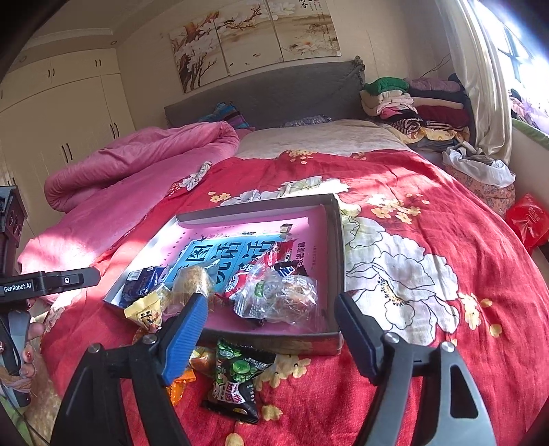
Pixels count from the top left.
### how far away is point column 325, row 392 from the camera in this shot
Roughly 12.3 cm.

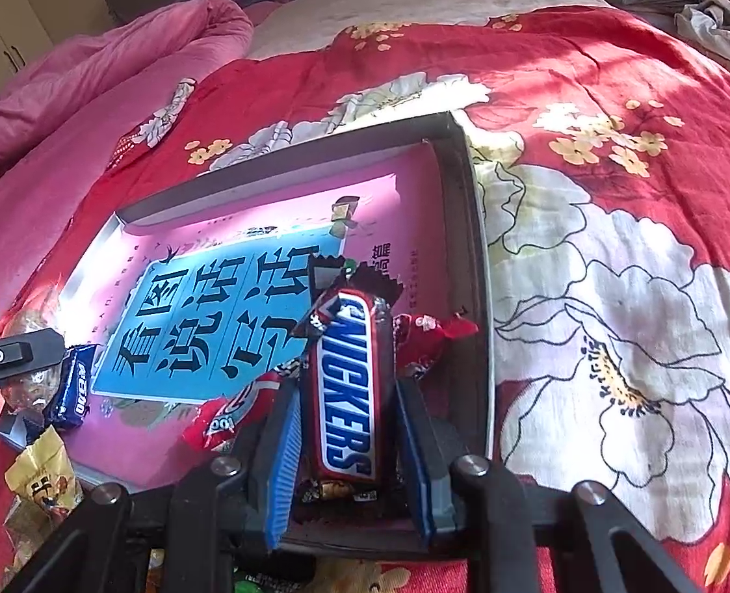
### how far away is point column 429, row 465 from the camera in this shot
Roughly 8.0 cm.

